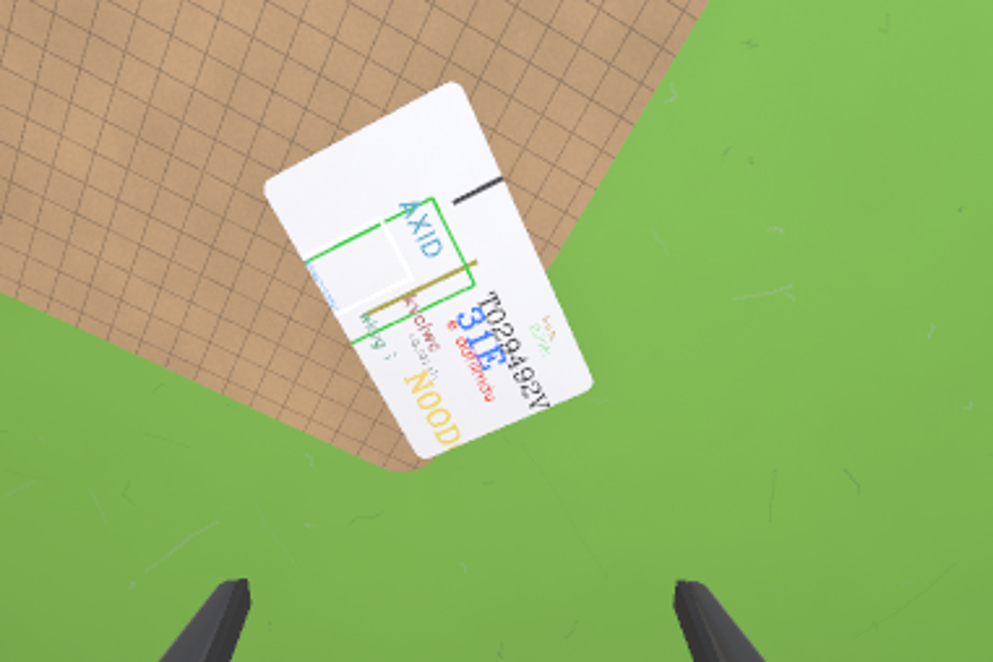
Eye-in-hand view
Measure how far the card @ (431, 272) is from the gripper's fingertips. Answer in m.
0.102 m
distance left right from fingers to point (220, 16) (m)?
0.054 m left
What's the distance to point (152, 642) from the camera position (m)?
0.266 m
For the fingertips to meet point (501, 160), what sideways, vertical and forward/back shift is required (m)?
0.009 m right, then 0.052 m up, then 0.099 m forward
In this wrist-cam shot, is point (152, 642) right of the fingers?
No
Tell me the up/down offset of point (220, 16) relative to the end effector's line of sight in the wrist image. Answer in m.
0.082 m up
